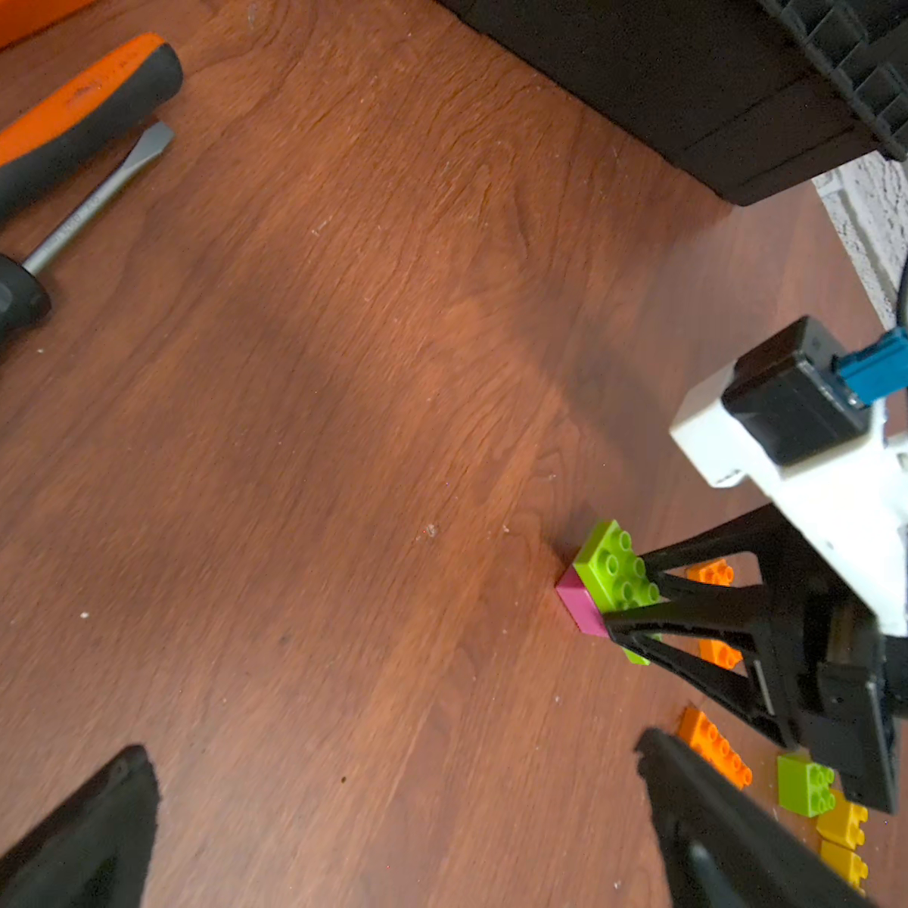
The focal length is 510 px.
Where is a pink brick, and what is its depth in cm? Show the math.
Location: (579, 604)
Opposite edges: (563, 577), (599, 637)
Size in pixels = √((599 - 563)² + (637 - 577)²) = 70 px
True size ≈ 3.8 cm
Distance from the camera = focal length × true size / size in pixels = 510 × 3.8 / 70 = 27.7 cm
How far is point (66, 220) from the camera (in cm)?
15.6
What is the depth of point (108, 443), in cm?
16.6
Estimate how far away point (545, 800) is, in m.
0.248
